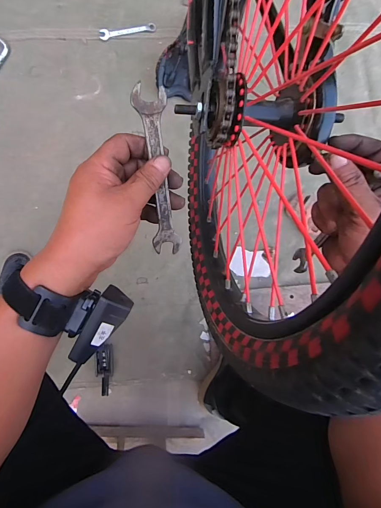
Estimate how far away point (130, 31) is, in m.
0.762
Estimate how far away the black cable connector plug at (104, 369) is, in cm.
76.0
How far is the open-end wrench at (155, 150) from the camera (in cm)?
28.0
